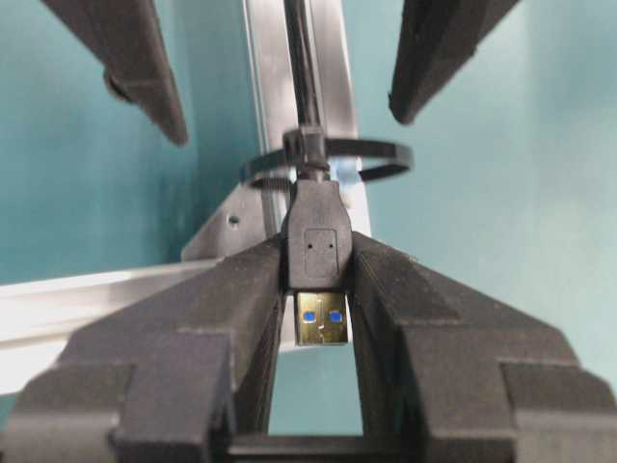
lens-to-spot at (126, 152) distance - 21.2cm.
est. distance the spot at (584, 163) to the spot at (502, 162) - 3.5cm.
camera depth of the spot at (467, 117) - 23.3cm.
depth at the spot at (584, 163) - 24.0cm.
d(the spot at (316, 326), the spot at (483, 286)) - 3.3cm.
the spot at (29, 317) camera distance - 11.0cm.
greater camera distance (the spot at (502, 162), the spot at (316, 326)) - The spot at (502, 162).
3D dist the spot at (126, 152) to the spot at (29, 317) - 11.2cm.
